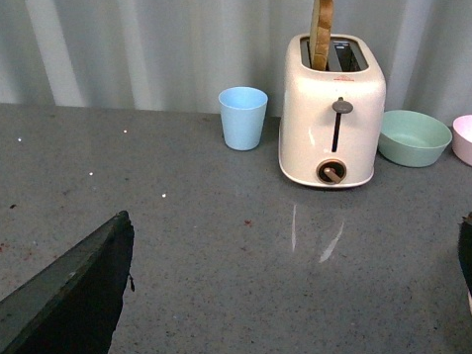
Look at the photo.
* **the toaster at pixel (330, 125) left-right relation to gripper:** Right
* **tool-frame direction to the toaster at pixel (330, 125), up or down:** Down
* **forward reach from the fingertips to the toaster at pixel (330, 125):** 0.363 meters
